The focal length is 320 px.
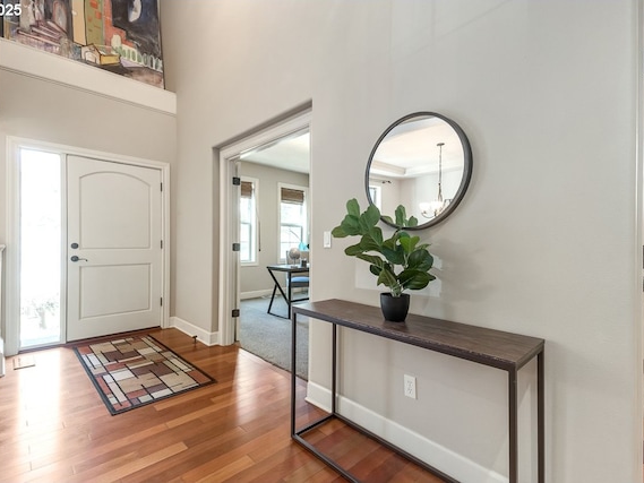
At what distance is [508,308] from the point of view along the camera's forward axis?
134 centimetres

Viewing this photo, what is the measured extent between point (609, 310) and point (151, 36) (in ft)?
17.0

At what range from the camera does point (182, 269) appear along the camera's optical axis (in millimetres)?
3918

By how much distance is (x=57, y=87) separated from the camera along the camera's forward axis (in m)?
3.37

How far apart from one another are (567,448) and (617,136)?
1.17m

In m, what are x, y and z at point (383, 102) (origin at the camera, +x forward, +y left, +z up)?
(1.82, -0.35, 0.80)

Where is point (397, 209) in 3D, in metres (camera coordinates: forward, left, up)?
(1.68, -0.40, 0.17)

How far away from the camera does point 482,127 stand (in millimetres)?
1427

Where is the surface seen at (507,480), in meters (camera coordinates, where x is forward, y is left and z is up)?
(1.33, -0.79, -1.01)

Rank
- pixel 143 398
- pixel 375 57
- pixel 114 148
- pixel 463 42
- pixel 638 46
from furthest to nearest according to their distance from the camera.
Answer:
pixel 114 148 > pixel 143 398 > pixel 375 57 > pixel 463 42 > pixel 638 46

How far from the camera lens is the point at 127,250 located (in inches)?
148

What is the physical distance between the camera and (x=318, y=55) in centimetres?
219

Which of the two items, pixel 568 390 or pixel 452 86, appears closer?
pixel 568 390

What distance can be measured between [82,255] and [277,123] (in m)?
2.60

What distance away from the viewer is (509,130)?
134cm

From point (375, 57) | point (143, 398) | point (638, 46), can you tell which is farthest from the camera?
point (143, 398)

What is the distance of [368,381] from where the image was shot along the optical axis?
6.23 feet

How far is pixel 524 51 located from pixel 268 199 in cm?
543

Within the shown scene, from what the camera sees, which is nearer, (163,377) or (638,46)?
(638,46)

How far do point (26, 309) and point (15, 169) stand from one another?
137 centimetres

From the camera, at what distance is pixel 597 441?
1135 mm

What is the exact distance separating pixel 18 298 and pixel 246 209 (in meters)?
3.54

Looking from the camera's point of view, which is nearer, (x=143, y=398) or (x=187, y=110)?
(x=143, y=398)
